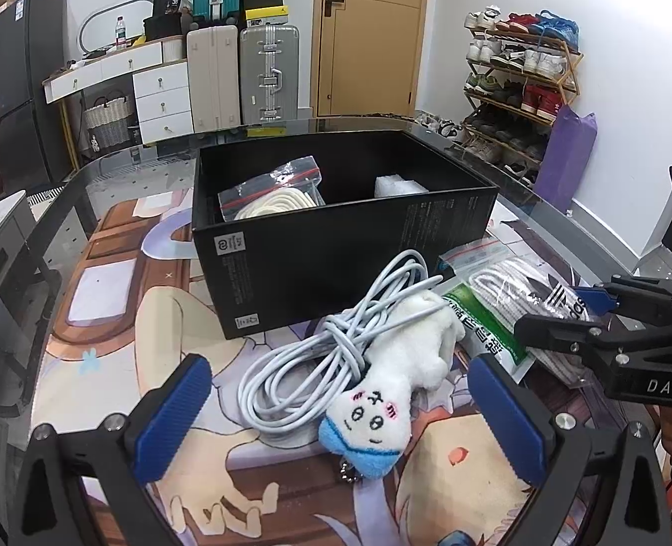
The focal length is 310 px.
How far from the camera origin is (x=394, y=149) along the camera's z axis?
0.248 metres

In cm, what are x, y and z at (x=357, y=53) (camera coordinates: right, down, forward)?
(15.9, -169.4, 191.7)

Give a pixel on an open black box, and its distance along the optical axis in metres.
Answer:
(343, 254), 0.154 metres

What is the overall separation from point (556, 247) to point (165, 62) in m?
1.952

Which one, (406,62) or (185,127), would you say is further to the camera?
(406,62)

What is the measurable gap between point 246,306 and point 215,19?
6.182 feet

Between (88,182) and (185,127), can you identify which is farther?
(185,127)

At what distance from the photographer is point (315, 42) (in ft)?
5.835

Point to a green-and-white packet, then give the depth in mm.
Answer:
(485, 332), 158 mm

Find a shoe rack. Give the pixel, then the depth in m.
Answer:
(522, 84), 1.186 m

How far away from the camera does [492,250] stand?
189 mm

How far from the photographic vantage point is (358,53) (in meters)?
1.919

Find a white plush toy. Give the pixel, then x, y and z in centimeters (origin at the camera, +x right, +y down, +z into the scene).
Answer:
(393,369), at (2.4, 4.1, 12.4)

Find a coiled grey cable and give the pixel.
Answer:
(293,374)

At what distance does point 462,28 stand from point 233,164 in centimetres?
235.6

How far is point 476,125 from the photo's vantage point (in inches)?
59.71

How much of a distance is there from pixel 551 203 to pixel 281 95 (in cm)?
159.7

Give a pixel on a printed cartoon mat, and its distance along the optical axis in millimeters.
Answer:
[108,349], 146 millimeters

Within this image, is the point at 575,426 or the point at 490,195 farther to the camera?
the point at 490,195

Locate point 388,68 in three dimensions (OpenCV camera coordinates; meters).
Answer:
(0.425, -1.664, 2.062)

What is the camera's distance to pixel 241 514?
9.4 centimetres

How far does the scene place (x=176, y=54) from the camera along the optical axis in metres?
1.239

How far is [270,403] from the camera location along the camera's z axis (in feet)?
0.451
